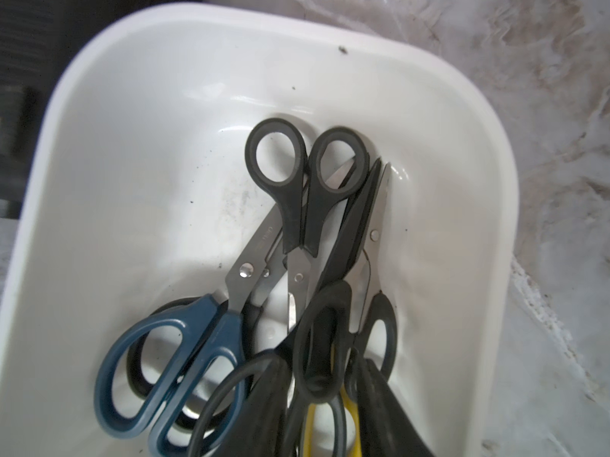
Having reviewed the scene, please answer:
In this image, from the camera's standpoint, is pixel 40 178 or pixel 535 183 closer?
pixel 40 178

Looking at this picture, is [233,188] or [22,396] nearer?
[22,396]

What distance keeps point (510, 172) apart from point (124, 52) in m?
0.138

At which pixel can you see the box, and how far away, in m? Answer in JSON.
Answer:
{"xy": [120, 118], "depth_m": 0.107}

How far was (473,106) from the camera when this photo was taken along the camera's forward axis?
3.22 inches

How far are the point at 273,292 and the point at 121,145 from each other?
0.096 m

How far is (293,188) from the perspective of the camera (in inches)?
5.10

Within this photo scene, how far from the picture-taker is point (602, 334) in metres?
0.135

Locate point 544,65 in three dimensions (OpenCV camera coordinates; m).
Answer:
(0.143, -0.091, 0.142)

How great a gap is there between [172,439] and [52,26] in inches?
6.93

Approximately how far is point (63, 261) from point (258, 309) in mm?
82

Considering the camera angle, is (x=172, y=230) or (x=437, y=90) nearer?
(x=437, y=90)

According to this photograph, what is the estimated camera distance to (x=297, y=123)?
138 millimetres

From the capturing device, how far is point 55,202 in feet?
0.318

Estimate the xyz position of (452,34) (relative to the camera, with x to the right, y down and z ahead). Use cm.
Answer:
(8.9, -10.9, 14.8)

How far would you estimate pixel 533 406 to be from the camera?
0.453 ft

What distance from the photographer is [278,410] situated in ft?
0.270

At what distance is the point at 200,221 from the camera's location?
0.506 ft
